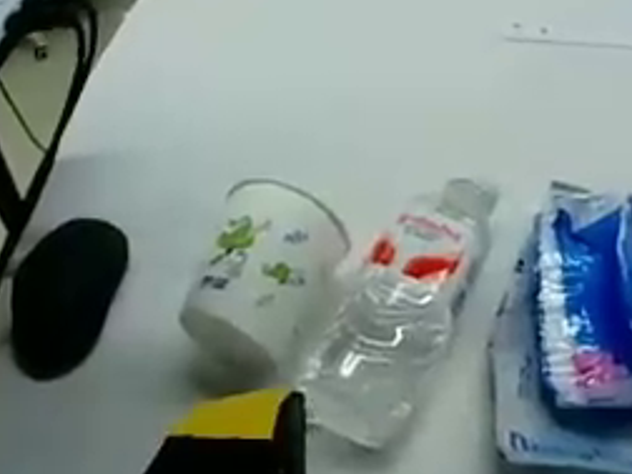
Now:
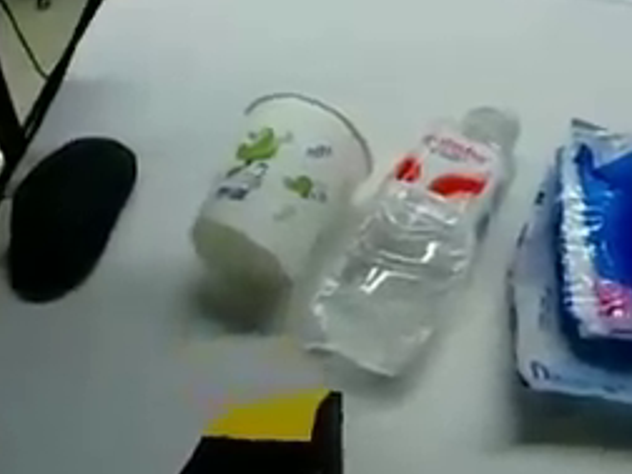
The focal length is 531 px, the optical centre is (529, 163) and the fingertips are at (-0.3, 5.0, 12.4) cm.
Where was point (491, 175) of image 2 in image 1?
[464, 253]
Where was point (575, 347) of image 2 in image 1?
[555, 414]
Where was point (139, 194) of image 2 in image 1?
[132, 274]
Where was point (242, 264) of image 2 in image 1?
[228, 347]
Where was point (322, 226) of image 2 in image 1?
[302, 310]
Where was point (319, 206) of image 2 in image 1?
[298, 291]
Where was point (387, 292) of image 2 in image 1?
[365, 374]
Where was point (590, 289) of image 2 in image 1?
[568, 358]
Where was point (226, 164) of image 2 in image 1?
[209, 252]
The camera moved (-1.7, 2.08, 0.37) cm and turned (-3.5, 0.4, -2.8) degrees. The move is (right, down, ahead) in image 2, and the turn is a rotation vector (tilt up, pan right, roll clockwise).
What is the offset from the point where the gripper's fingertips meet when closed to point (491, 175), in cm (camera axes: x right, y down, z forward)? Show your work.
In image 1: (464, 253)
Lens distortion: small
Without the rotation = (464, 253) rotated by (3.5, -0.4, 2.8) degrees = (457, 217)
Parallax in y = 217 − 175 = 42 px
Pixels from centre = 217 − 163 = 54 px
Depth = (focal length × move down − pixels from centre × move ahead) ÷ parallax = (531 × 2.08 − 54 × 0.37) ÷ 42 = (1104.48 − 19.98) ÷ 42 = 1084.5 ÷ 42 = 25.8 cm
Right of the camera = (x − centre x) × depth ÷ focal length = (491 − 529) × 25.8 ÷ 531 = -1.8 cm
Down from the camera = (y − centre y) × depth ÷ focal length = (175 − 163) × 25.8 ÷ 531 = 0.6 cm
Offset = (right, down, depth) − fingertips = (-1.8, 0.6, 25.8) − (-0.3, 5.0, 12.4) = (-1.5, -4.4, 13.4) cm
Is that point where the fingertips would close? no
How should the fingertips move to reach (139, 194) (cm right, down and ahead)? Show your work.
In image 1: (132, 274)
Lens distortion: too large to triangulate
Depth ≈ 23.5 cm
Right of the camera ≈ -21.6 cm
Down from the camera ≈ 1.7 cm
Offset = (right, down, depth) − fingertips = (-21.6, 1.7, 23.5) − (-0.3, 5.0, 12.4) = (-21.3, -3.3, 11.1) cm
Is that point where the fingertips would close? no
